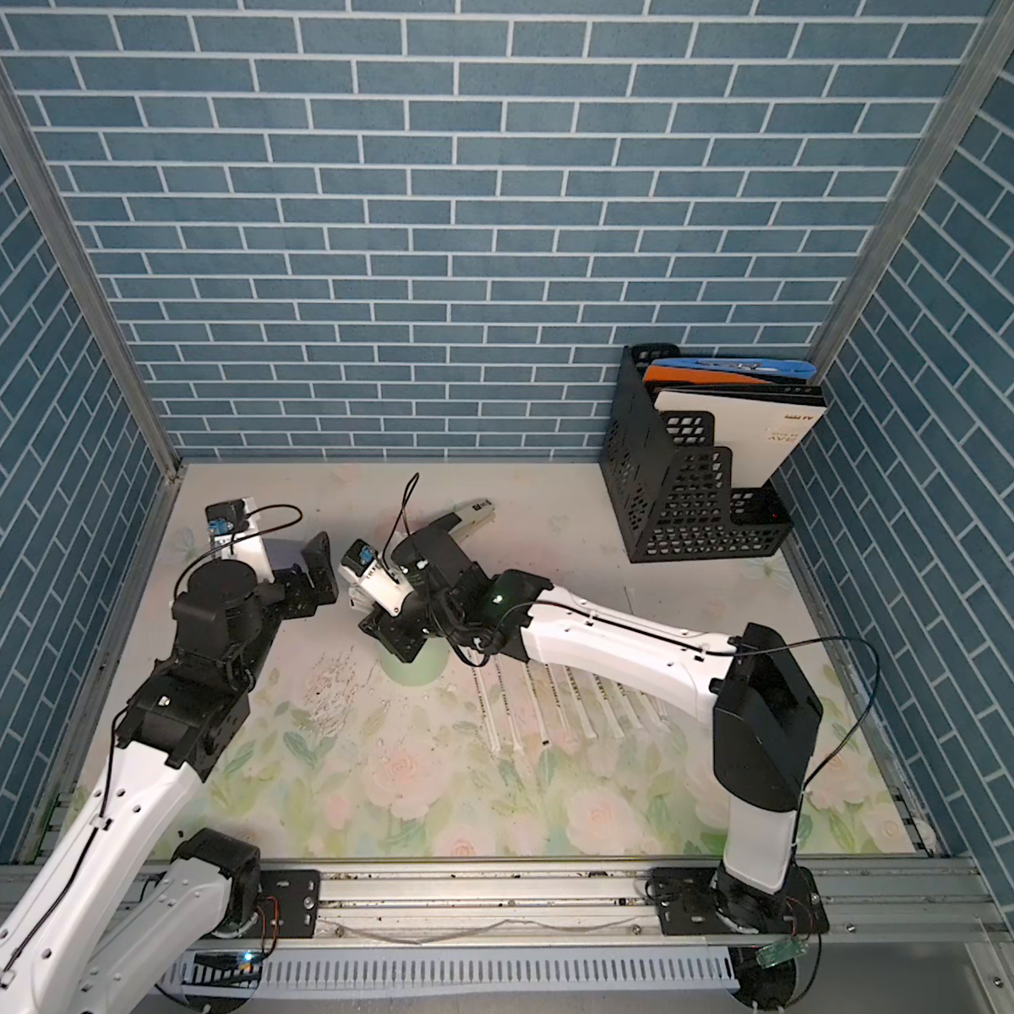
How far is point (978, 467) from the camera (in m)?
0.777
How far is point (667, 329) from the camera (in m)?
1.052
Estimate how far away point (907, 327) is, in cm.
89.3
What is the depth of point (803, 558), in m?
1.154
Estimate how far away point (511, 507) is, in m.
1.166
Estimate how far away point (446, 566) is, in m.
0.631
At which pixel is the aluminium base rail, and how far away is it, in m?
(927, 905), 0.772 m
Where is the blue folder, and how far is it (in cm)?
(765, 368), 96.5 cm
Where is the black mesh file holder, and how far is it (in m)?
(671, 493), 0.941 m
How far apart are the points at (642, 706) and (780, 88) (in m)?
0.840
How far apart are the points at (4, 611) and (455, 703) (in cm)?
61.3
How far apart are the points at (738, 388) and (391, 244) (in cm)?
56.6
